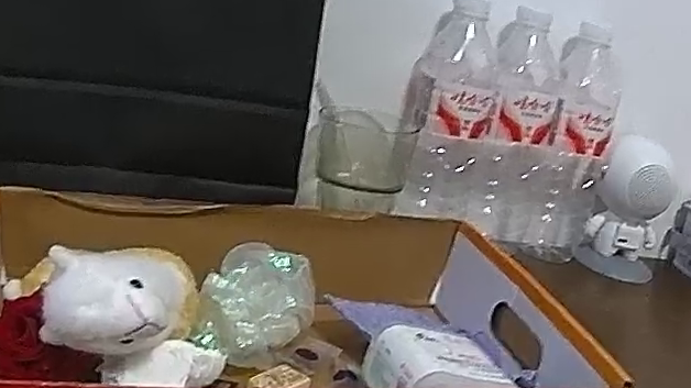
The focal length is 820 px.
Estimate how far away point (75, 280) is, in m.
0.379
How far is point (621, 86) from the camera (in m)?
0.722
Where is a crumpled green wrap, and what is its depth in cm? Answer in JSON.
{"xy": [262, 292], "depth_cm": 46.7}
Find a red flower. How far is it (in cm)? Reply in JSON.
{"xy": [25, 342], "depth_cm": 41.0}
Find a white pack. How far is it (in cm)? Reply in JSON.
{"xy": [438, 358], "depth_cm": 39.7}
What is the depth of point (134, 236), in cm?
53.7
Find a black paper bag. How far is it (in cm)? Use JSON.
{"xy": [146, 1], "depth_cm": 55.4}
